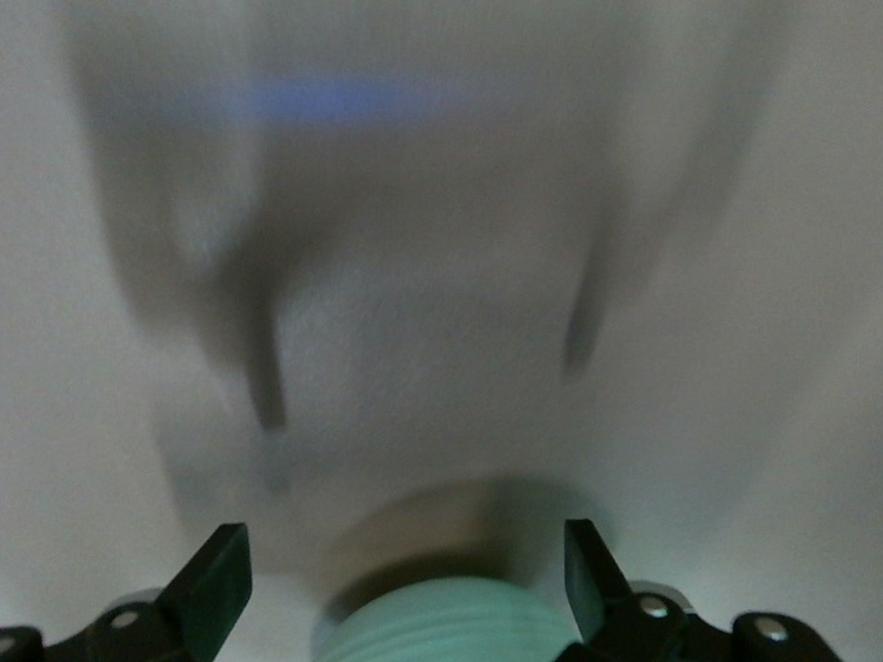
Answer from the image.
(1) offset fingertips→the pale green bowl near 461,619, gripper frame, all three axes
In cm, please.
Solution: Right by 1.6 centimetres, down by 3.2 centimetres, forward by 0.1 centimetres.
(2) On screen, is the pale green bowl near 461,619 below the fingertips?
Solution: Yes.
